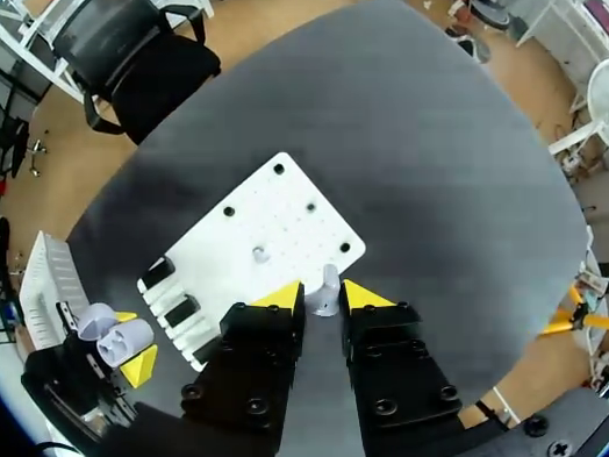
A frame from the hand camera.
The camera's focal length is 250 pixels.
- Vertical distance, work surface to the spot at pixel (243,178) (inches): 0.0
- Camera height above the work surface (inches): 11.5
